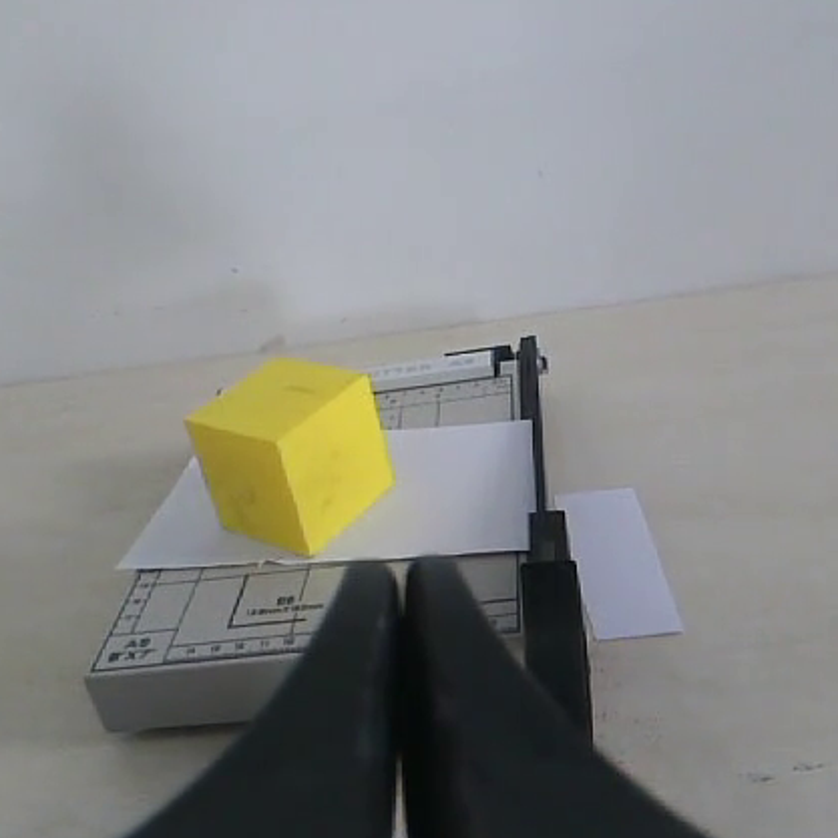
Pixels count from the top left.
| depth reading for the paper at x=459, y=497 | 45.4 cm |
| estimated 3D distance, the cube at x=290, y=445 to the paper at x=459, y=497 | 8.8 cm |
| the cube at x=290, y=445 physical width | 8.5 cm |
